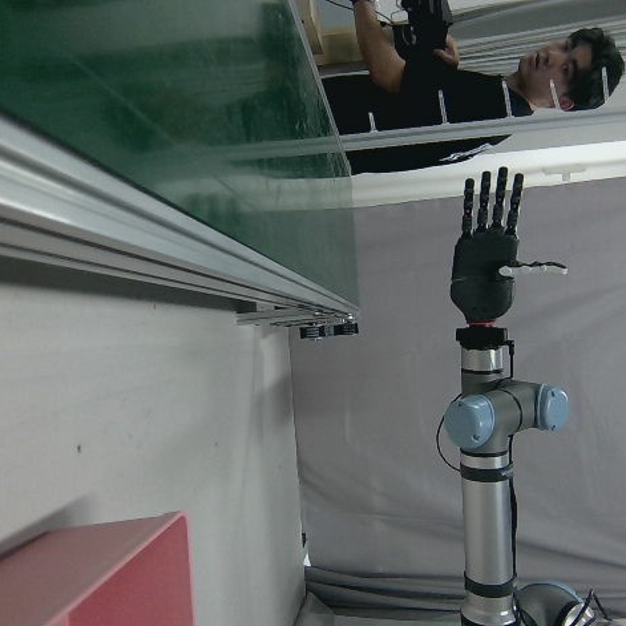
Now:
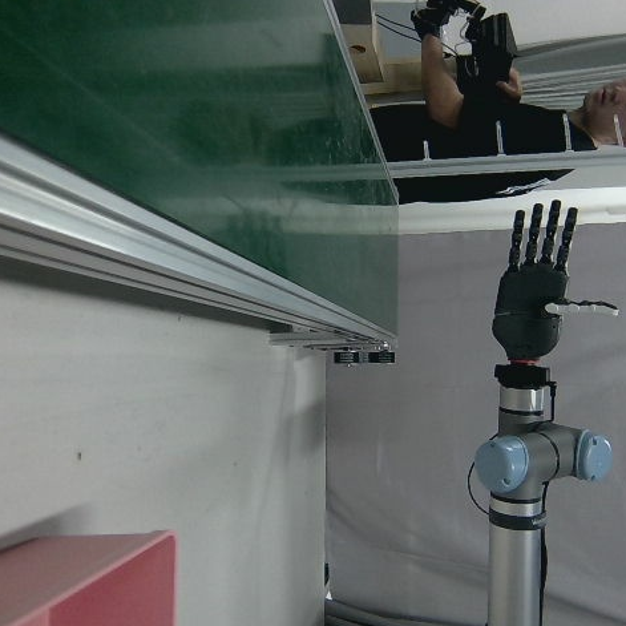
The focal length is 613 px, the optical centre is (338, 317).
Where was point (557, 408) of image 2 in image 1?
[515, 365]
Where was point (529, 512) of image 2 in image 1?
[498, 464]
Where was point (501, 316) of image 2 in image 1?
[458, 282]
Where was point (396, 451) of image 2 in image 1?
[363, 418]
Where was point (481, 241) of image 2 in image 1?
[431, 209]
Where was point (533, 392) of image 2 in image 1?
[493, 352]
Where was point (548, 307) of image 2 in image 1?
[501, 270]
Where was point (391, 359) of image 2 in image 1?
[355, 330]
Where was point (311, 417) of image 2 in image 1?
[279, 393]
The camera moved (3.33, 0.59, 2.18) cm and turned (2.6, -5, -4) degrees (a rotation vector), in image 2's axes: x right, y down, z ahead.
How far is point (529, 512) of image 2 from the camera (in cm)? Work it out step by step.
In image 1: (498, 464)
Lens distortion: small
With the camera's turn undone = (498, 464) rotated by (-2.6, 5, 4) degrees = (547, 511)
Disparity in x = 547 - 529 = 18 px
Pixels from centre = 547 - 338 = 209 px
Depth = (focal length · move right - pixels from centre · move ahead) / disparity = (613 · 3.33 - 209 · 2.18) / 18 = (2041.29 - 455.62) / 18 = 1585.67 / 18 = 88.1 cm
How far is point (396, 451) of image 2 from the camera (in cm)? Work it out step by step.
In image 1: (363, 418)
Lens distortion: small
With the camera's turn undone = (363, 418) rotated by (-2.6, 5, 4) degrees = (409, 451)
Disparity in x = 409 - 396 = 13 px
Pixels from centre = 409 - 338 = 71 px
Depth = (focal length · move right - pixels from centre · move ahead) / disparity = (613 · 3.33 - 71 · 2.18) / 13 = (2041.29 - 154.78) / 13 = 1886.51 / 13 = 145.1 cm
